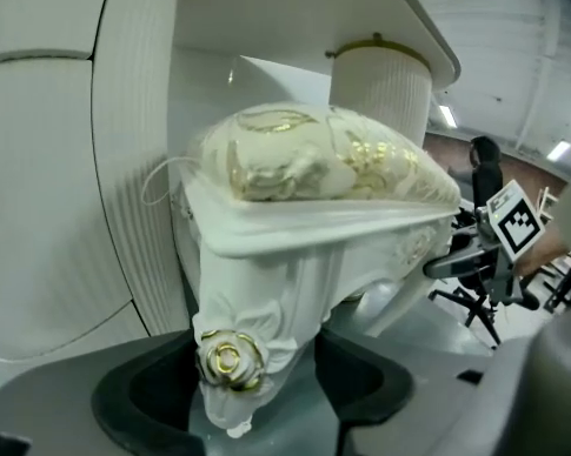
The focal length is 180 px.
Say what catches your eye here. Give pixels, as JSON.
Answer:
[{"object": "gold-edged rose", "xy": [233, 356]}, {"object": "curved white cabinet", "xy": [0, 178]}]

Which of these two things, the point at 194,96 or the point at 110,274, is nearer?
the point at 110,274

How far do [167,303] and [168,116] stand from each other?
537 millimetres

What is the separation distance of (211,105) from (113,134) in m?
0.508

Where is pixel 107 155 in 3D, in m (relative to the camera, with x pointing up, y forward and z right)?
(0.067, 0.103, -0.148)

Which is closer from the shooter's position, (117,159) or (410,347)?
(117,159)

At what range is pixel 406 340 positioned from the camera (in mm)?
362

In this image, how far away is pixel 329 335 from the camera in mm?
78

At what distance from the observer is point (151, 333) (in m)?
0.181

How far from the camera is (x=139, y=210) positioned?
15.4cm

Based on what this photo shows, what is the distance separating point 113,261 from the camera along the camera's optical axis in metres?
0.123

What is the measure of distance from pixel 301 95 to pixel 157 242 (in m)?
0.767

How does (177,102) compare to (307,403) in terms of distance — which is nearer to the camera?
(307,403)

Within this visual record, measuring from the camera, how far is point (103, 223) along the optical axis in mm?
109

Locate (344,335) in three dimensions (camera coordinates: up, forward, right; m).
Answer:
(-0.052, 0.077, 0.030)

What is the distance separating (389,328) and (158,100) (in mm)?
650

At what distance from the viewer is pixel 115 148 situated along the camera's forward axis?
11.0 cm

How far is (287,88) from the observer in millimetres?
611
